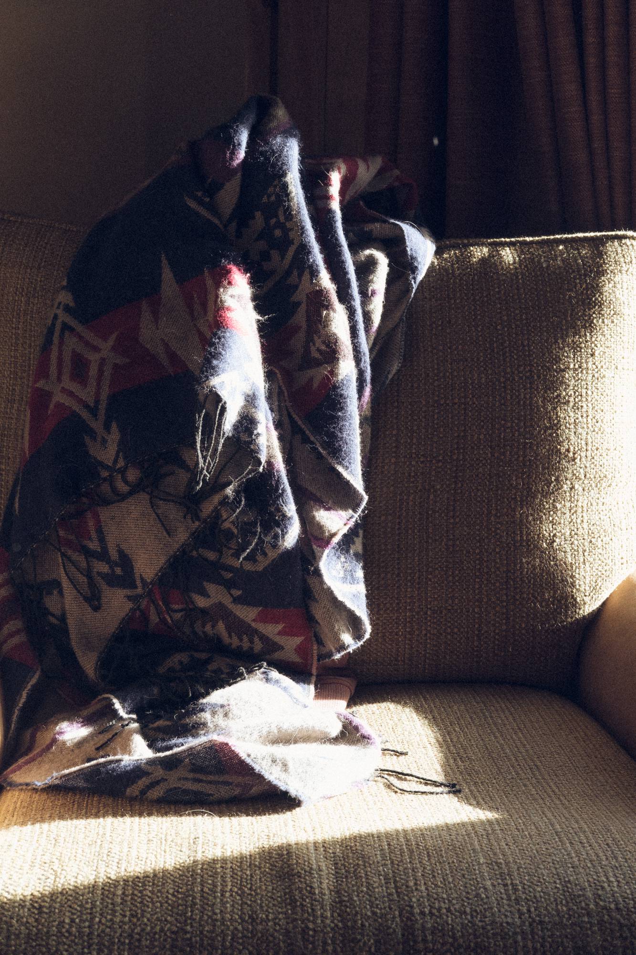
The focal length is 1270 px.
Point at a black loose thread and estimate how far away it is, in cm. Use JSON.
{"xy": [419, 778], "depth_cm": 125.6}
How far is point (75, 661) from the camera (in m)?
1.359
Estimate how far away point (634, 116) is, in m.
1.627
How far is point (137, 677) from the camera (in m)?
1.361
